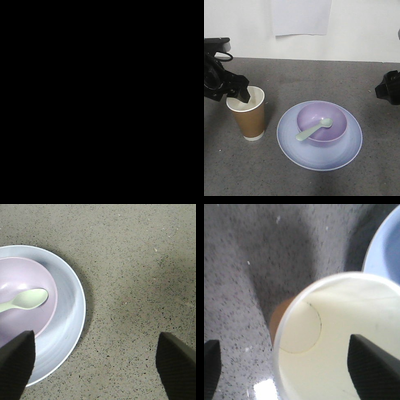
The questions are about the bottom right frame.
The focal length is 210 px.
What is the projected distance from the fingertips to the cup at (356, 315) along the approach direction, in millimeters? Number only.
44
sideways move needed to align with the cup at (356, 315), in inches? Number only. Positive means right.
2.2
